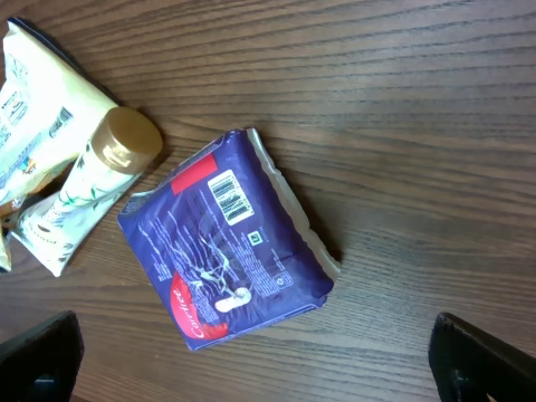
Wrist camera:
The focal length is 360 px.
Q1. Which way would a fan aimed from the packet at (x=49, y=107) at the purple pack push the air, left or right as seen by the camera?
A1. right

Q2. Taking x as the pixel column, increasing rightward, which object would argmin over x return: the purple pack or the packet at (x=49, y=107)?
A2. the packet

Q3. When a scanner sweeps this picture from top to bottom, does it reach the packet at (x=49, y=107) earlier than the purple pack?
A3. yes

